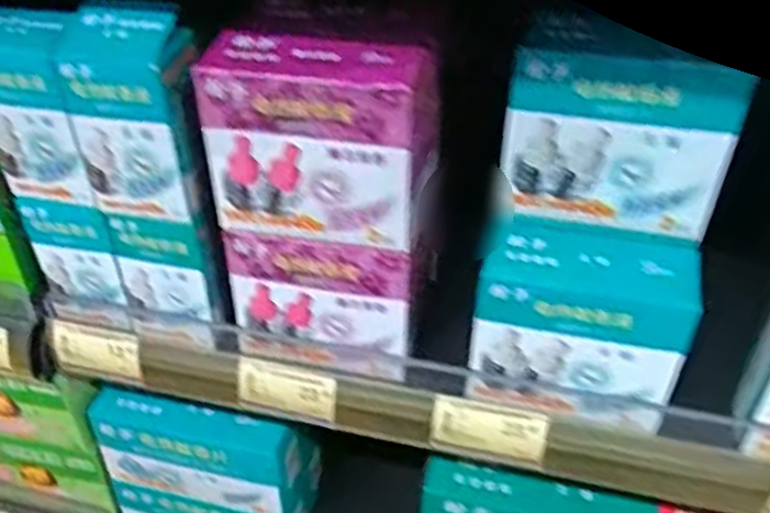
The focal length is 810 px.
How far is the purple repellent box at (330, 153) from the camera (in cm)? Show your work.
Edges: (202, 140), (437, 140)
Real size ≈ 12.7 cm
Size in the image = 437 − 202 = 235 px
Depth = focal length × real size / size in the image = 810 × 12.7 / 235 = 43.8 cm
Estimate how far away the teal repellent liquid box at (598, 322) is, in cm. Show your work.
Edges: (474, 301), (693, 341)
Real size ≈ 12.8 cm
Size in the image = √((693 − 474)² + (341 − 301)²) = 223 px
Depth = focal length × real size / size in the image = 810 × 12.8 / 223 = 46.5 cm
